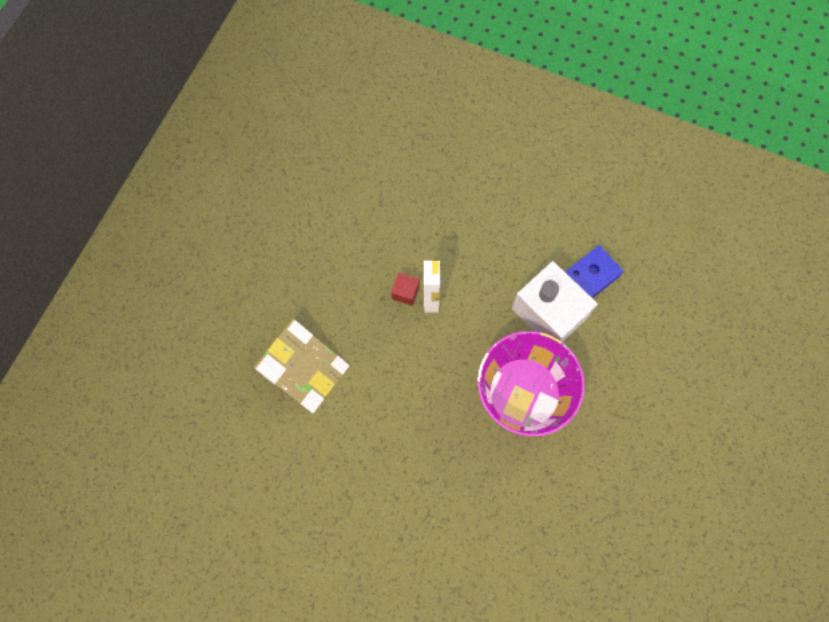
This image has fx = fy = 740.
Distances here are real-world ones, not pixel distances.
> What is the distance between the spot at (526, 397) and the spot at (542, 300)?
120 mm
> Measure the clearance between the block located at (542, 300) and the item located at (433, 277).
91 mm
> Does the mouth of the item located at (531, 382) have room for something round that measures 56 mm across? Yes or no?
yes
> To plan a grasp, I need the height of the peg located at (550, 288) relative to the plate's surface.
22 mm
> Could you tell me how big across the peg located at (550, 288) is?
21 mm
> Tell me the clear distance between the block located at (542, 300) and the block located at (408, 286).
118 mm
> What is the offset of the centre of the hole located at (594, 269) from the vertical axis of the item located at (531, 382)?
174 mm
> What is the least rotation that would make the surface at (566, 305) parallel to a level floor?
0°
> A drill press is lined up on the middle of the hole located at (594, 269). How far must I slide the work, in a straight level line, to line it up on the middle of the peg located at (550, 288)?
80 mm
